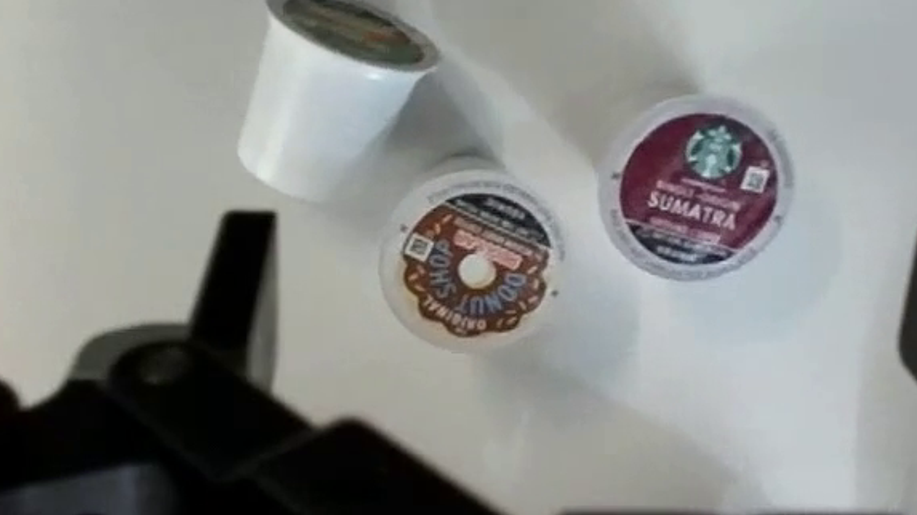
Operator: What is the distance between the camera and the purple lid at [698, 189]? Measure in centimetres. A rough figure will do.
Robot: 31
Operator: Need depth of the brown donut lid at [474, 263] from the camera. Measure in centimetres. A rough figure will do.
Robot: 32
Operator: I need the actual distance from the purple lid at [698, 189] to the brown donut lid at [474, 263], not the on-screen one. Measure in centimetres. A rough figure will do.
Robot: 6
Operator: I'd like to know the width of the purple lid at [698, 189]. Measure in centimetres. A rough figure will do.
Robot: 5
